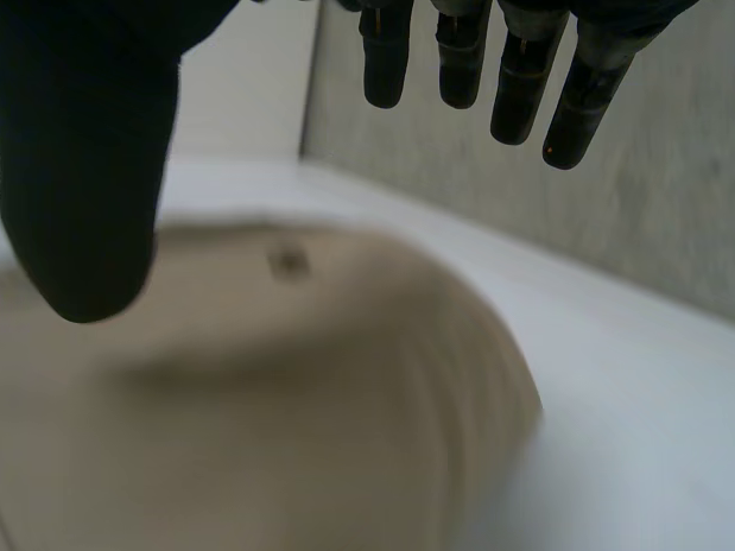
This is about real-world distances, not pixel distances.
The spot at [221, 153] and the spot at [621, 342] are 69.9 cm apart.
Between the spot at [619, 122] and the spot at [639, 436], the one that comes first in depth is the spot at [639, 436].
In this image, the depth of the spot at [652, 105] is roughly 51.5 cm.
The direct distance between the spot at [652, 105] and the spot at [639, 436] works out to 37.7 cm.
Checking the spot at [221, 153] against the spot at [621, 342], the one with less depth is the spot at [621, 342].
